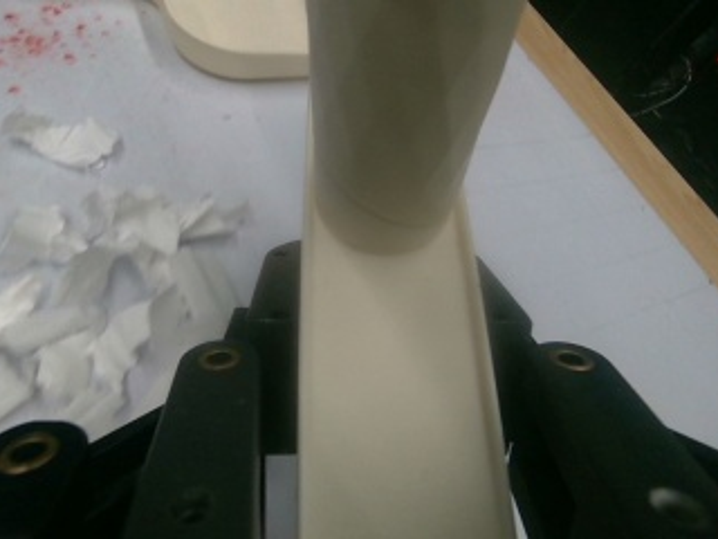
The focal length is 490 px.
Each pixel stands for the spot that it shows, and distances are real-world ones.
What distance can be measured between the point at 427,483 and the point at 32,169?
0.640ft

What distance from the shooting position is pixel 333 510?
0.210 feet

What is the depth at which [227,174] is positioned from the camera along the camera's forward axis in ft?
0.713

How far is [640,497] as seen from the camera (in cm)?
5.1

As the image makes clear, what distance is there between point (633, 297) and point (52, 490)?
0.924 feet

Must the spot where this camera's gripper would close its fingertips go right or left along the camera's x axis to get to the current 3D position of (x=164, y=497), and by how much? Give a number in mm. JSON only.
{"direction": "left", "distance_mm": 22}

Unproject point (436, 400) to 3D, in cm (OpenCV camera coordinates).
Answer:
(1.1, 1.9, 7.3)

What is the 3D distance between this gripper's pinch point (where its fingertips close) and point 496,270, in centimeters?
14.7

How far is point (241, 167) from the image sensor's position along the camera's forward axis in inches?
8.74

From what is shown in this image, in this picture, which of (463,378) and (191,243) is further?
(191,243)

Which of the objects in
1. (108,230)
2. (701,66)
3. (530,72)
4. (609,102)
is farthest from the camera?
(701,66)

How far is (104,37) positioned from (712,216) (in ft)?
1.378

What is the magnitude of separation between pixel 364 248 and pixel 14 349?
0.424 ft

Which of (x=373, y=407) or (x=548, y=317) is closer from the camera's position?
(x=373, y=407)

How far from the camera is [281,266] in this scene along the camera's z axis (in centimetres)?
9.8

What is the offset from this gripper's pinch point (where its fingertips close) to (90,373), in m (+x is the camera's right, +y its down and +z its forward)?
(-0.089, 0.028, 0.040)

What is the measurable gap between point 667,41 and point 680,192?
1.308 meters

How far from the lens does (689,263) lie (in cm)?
30.2

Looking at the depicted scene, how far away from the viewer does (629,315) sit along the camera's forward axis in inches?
10.19

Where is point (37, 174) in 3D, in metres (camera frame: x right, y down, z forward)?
(-0.127, -0.038, 0.184)

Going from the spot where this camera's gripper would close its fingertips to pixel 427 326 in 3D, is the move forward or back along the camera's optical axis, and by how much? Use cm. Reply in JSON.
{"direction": "back", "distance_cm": 3.3}

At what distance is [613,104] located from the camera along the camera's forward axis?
0.416 metres

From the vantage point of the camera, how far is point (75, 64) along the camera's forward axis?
0.220 meters

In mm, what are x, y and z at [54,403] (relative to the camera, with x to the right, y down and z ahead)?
(-94, 41, 145)

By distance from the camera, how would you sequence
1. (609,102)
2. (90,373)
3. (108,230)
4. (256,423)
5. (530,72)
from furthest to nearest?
(609,102), (530,72), (108,230), (90,373), (256,423)

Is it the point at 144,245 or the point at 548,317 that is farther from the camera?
the point at 548,317

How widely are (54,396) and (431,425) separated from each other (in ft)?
0.426
